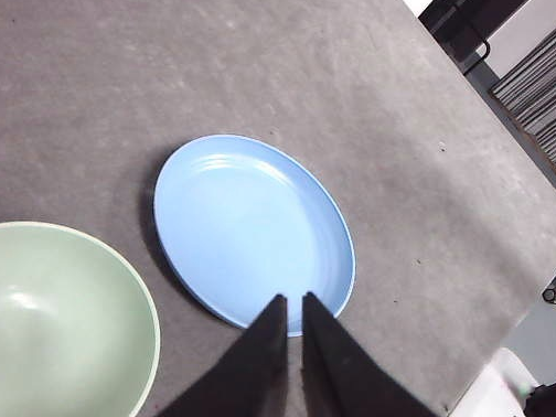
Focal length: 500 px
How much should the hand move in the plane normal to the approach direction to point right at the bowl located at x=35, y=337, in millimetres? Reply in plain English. To line the gripper up with the bowl located at x=35, y=337 in its own frame, it should move 161 millimetres to the left and 123 millimetres down.
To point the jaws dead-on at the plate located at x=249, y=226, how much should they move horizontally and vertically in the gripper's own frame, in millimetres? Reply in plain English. The sideways and vertical offset from the gripper's axis to the plate located at x=249, y=226 is 43 millimetres to the left and 122 millimetres down.
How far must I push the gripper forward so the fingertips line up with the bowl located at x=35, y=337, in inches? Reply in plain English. Along where the gripper points, the separation between its tips and the bowl located at x=35, y=337 is 6.0 inches.
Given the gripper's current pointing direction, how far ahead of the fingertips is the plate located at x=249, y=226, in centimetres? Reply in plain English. Depth-wise, along the approach, the plate located at x=249, y=226 lies in front of the fingers by 31.1 centimetres.
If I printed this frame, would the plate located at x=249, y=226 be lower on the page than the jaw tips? No.
